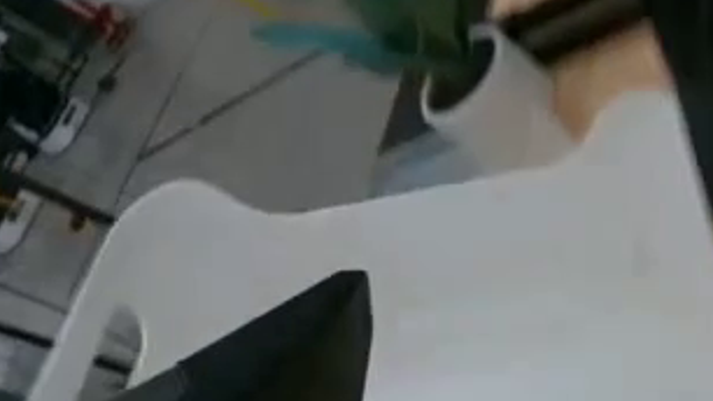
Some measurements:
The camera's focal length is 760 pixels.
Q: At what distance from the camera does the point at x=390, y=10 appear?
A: 0.563 metres or so.
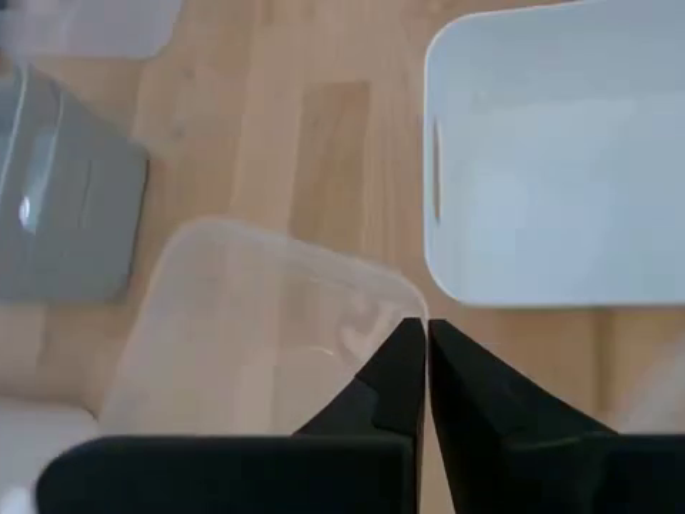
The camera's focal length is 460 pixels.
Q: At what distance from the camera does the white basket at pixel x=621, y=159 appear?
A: 0.250 metres or so.
